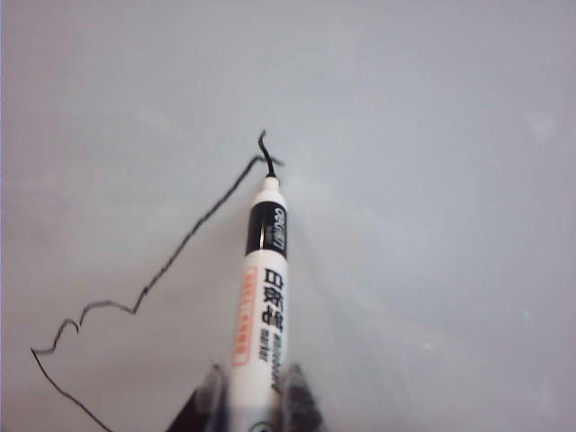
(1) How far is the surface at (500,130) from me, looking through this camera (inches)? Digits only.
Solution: 6.2
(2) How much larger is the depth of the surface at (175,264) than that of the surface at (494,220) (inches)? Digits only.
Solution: 2.4
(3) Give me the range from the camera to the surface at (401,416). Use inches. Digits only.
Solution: 7.1
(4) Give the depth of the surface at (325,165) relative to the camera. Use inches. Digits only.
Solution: 7.2
